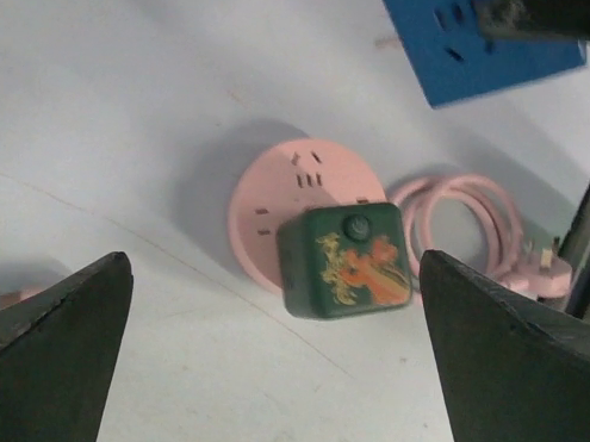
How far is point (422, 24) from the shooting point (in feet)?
0.616

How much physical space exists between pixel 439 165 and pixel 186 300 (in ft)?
0.676

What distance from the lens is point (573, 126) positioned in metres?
0.420

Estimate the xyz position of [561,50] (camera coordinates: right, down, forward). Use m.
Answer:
(0.091, -0.058, 0.174)

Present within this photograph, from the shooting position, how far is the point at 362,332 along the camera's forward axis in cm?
34.6

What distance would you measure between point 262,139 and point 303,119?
0.110ft

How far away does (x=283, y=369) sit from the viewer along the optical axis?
1.076ft

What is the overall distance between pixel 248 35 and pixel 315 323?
20.4 centimetres

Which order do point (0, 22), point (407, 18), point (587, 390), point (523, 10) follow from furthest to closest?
point (0, 22), point (407, 18), point (523, 10), point (587, 390)

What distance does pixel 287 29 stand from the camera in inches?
14.36

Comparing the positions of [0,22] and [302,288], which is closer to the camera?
[302,288]

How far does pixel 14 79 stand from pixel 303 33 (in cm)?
19.5

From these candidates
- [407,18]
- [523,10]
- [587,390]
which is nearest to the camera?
[587,390]

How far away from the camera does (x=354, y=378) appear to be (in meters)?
0.340

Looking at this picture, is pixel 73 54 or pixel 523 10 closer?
pixel 523 10

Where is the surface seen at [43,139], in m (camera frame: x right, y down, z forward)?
(-0.155, -0.050, 0.310)

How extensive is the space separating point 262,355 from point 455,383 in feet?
0.714

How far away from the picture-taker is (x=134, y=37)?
1.095 ft

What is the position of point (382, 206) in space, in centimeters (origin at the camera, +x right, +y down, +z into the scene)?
(4.5, -0.8, 26.6)

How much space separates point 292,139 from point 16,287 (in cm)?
19.5

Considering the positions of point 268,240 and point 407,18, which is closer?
point 407,18

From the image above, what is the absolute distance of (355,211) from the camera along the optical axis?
261 millimetres

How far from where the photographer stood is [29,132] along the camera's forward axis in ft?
1.010
